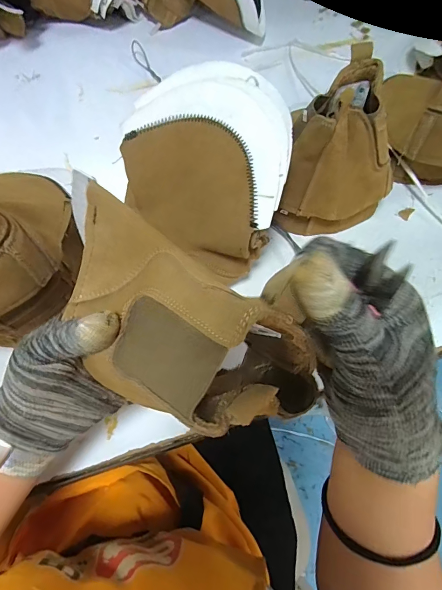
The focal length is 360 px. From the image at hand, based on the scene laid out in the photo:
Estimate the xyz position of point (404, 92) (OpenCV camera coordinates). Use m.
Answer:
(0.266, -0.294, 0.516)

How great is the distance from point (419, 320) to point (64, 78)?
72.9cm

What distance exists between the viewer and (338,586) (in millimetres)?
270

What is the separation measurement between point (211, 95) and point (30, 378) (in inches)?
12.07

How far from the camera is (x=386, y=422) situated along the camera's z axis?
173 mm

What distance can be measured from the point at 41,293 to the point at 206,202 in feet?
0.595

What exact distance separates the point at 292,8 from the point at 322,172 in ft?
1.876

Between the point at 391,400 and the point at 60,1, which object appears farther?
the point at 60,1

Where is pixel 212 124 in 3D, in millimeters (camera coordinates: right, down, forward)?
(-8, -172, 359)

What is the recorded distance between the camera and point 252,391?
17.8 centimetres

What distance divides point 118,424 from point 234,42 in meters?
0.716

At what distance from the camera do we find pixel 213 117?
358 mm

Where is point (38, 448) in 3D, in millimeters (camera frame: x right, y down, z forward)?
(-132, 111, 257)

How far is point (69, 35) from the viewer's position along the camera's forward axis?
0.706 meters

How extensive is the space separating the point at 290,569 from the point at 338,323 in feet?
1.354

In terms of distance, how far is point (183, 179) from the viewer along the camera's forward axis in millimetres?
370

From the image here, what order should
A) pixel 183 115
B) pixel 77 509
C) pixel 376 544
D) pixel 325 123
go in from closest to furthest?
1. pixel 376 544
2. pixel 325 123
3. pixel 183 115
4. pixel 77 509

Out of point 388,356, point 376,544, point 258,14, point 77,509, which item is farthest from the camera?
point 258,14

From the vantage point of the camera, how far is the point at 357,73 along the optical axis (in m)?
0.357

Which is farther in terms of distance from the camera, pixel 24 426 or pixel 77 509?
pixel 77 509

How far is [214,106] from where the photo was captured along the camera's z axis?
1.170 ft

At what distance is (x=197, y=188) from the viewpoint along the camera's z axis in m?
0.367

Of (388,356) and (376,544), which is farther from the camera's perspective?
(376,544)
